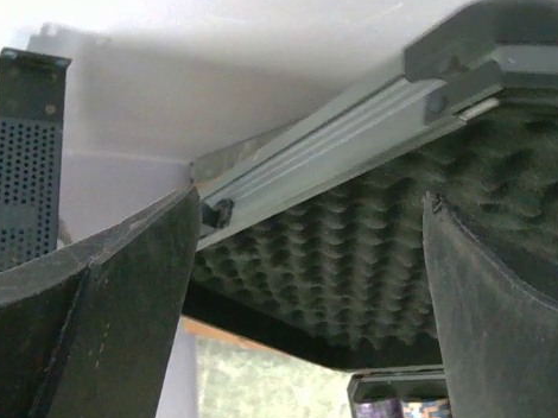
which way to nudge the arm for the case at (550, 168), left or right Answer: right
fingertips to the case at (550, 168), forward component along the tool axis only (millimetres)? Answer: 28
